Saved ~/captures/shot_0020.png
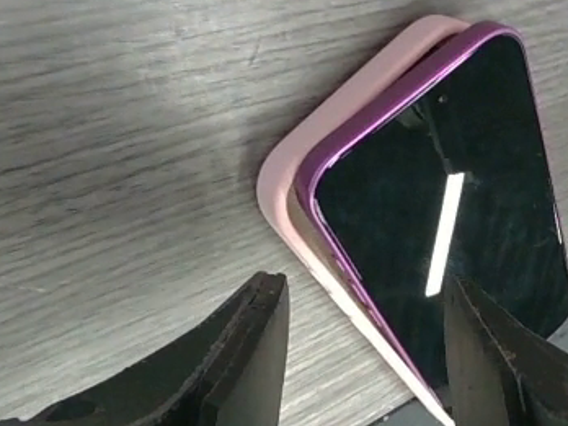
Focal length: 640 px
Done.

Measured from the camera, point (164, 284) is 15.9 cm away.
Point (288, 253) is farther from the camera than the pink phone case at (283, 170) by 2.3 cm.
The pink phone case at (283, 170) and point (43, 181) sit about 5.1 cm from each other.
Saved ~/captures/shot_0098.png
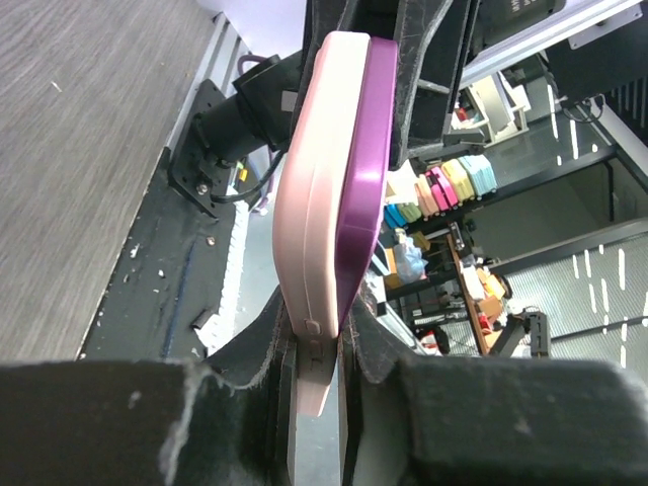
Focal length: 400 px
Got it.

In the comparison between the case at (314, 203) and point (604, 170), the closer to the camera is the case at (314, 203).
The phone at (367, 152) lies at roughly 8.0 cm from the camera.
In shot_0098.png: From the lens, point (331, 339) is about 9.6 cm away.
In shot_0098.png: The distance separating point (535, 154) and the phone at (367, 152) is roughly 502.0 cm.
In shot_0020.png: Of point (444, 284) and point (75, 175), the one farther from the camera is point (444, 284).
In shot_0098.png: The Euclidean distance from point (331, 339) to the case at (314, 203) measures 3.9 cm.
